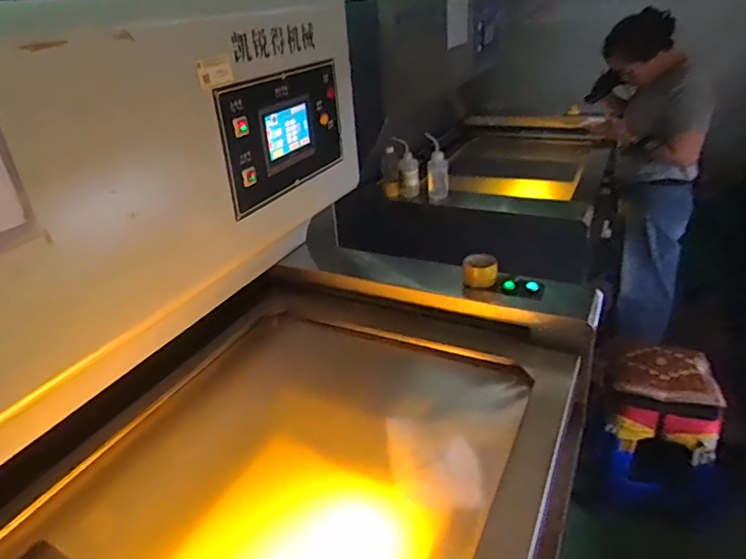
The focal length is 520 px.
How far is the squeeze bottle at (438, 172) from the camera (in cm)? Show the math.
Edge pixels: (435, 136), (438, 202)
True size ≈ 24.8 cm
Size in the image = sqrt((438 - 435)^2 + (202 - 136)^2) = 66 px
Depth = focal length * true size / size in the image = 520 * 24.8 / 66 = 195.4 cm
